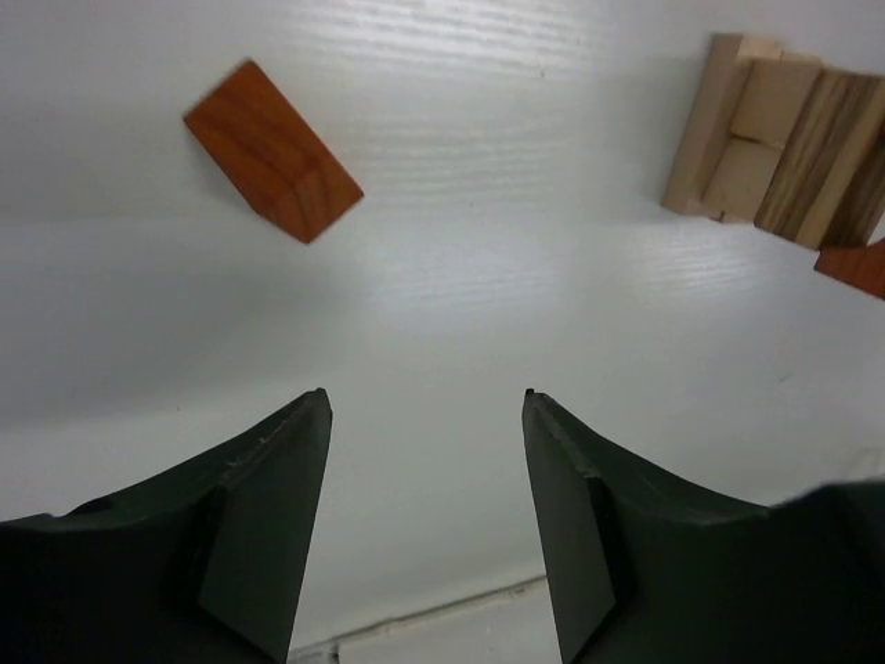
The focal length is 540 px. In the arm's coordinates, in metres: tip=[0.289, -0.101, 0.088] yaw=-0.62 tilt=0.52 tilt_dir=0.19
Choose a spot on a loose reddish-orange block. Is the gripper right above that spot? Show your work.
Loose reddish-orange block: at (273, 150)
Where the gripper would land: (351, 285)
Error right in the picture ≈ -0.025 m
Error up in the picture ≈ 0.059 m
Picture right, in the arm's axes = (cos(yaw), sin(yaw)) = (cos(-0.62), sin(-0.62)) = (0.814, -0.581)
Picture up, in the arm's axes = (-sin(yaw), cos(yaw)) = (0.581, 0.814)
Move = error right × picture right + error up × picture up = -0.025 × (0.814, -0.581) + 0.059 × (0.581, 0.814) = (0.014, 0.063) m
New position = tip + move = (0.289, -0.101) + (0.014, 0.063) = (0.303, -0.038) m
Distance to move = √(0.014² + 0.063²) = 0.065 m
Lined up (within 0.02 m)? 0.065 ≥ 0.02, so no
